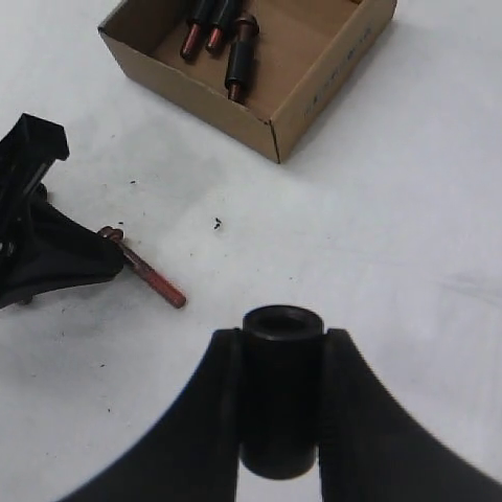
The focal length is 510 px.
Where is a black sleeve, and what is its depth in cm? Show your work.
Location: (279, 409)
Endpoints: (277, 479), (284, 306)
Span in the image = √((284 − 277)² + (479 − 306)²) = 173 px
True span ≈ 3.6 cm
Distance = focal length × true span ÷ span in the image = 510 × 3.6 ÷ 173 = 10.6 cm
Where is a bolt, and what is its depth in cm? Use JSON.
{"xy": [154, 283], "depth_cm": 33.4}
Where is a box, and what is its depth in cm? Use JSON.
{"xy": [326, 85], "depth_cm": 35.6}
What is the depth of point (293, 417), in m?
0.104
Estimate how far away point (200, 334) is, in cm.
32.6
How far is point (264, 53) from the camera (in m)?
0.396
